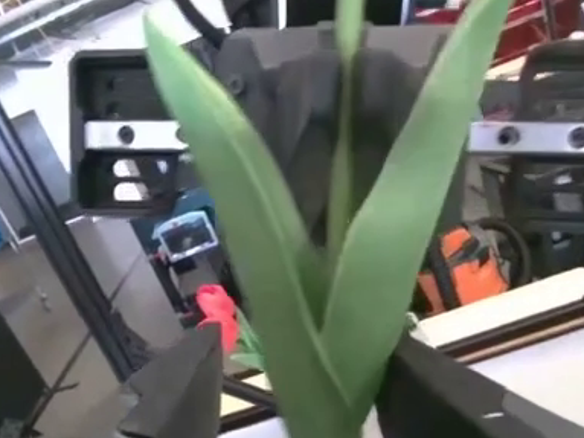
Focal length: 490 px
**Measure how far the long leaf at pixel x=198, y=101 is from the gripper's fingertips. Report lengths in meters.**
The gap is 0.056 m.

